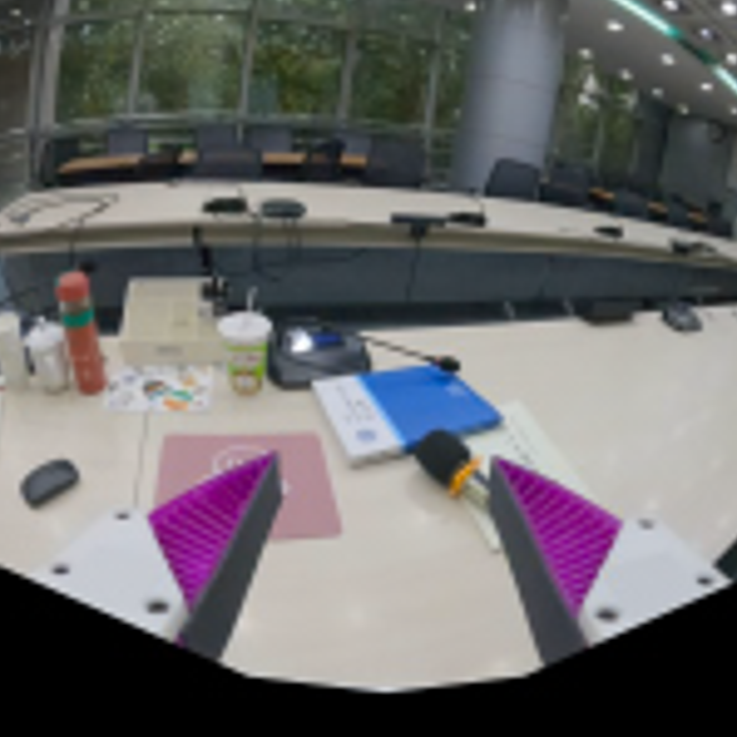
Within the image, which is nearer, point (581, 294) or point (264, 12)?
point (581, 294)

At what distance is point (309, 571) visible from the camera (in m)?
0.501

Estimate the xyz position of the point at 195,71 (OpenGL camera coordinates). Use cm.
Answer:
(-214.6, 342.1, -395.4)

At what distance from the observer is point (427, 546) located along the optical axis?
1.813ft

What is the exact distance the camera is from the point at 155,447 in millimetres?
628

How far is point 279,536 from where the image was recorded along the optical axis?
53.8 cm

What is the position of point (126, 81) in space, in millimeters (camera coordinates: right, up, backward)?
(-2966, 3222, -3657)

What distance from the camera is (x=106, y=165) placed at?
2.903 meters

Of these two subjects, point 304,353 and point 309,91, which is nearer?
point 304,353

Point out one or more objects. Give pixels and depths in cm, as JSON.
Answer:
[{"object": "black box", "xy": [314, 358], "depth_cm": 84.4}, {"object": "dark grey mouse", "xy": [46, 482], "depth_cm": 48.3}, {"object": "blue notebook", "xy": [432, 398], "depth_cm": 79.1}, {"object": "pink mat", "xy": [304, 497], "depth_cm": 60.2}, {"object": "red bottle", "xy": [81, 333], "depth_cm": 63.1}]

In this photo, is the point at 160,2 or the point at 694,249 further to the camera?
the point at 160,2

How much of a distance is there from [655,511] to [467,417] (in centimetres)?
39.1

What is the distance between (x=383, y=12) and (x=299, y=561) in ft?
20.082

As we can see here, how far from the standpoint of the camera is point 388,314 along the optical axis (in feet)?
8.341

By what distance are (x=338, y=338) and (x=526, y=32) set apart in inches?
162.92

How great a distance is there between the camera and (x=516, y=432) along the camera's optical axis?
2.473 ft

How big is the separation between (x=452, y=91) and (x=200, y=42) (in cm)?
361.9

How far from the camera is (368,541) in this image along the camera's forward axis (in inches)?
21.80
